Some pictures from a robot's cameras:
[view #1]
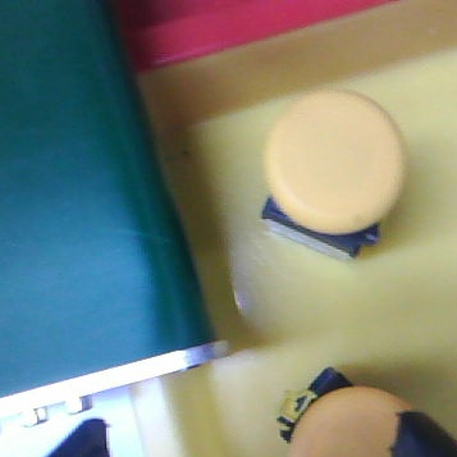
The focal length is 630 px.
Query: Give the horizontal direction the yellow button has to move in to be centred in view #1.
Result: left
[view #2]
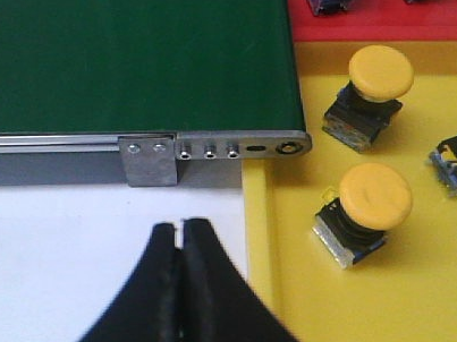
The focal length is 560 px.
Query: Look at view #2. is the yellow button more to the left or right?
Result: right
